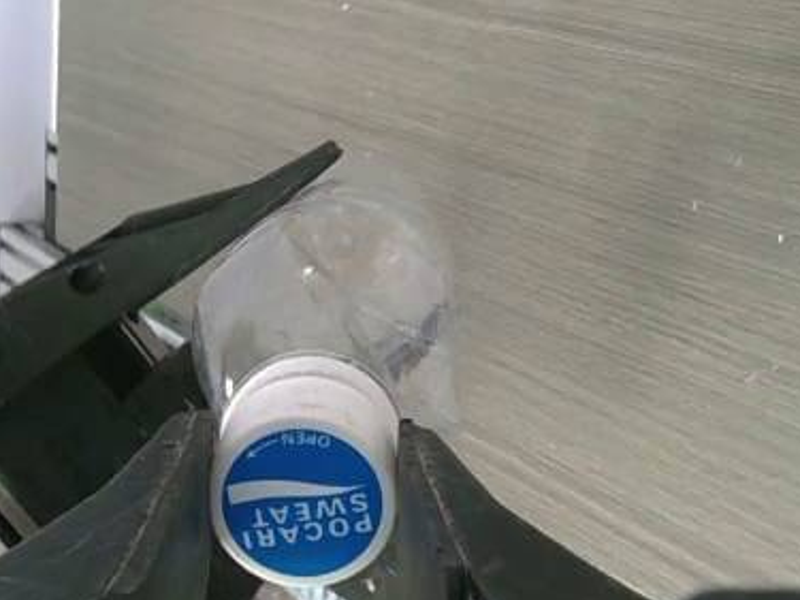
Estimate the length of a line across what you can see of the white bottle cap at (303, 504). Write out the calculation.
True size ≈ 3.7 cm
Edge pixels: (301, 586), (308, 353)
Size in pixels = √((308 − 301)² + (586 − 353)²) = 233 px
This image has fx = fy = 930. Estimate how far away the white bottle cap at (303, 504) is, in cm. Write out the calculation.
Depth = focal length × true size ÷ size in pixels = 930 × 3.7 ÷ 233 = 14.8 cm
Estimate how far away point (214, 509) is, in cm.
13.9
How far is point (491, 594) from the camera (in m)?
0.08
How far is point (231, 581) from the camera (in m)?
0.23
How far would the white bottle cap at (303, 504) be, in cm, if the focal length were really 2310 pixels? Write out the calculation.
Depth = focal length × true size ÷ size in pixels = 2310 × 3.7 ÷ 233 = 36.7 cm
